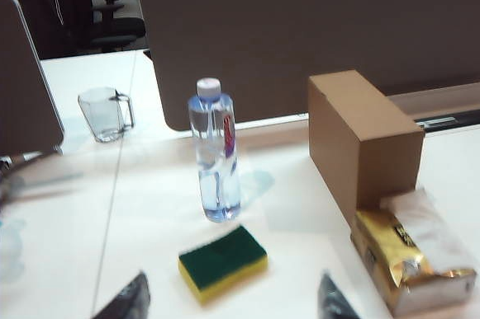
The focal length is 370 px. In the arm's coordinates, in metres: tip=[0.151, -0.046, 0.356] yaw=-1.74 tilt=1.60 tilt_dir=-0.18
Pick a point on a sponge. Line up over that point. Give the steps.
Sponge: at (224, 263)
Where the gripper would land: below the picture
Error right in the picture ≈ -0.076 m
Error up in the picture ≈ 0.304 m
Picture right, in the arm's axes = (cos(yaw), sin(yaw)) = (cos(-1.74), sin(-1.74)) = (-0.168, -0.986)
Picture up, in the arm's axes = (-sin(yaw), cos(yaw)) = (0.986, -0.168)
Move = error right × picture right + error up × picture up = -0.076 × (-0.168, -0.986) + 0.304 × (0.986, -0.168) = (0.313, 0.024) m
Goal = tip + move = (0.151, -0.046) + (0.313, 0.024) = (0.464, -0.022) m
Length of the move = √(0.313² + 0.024²) = 0.314 m
Lined up to begin with (within 0.02 m)? 0.314 ≥ 0.02, so no
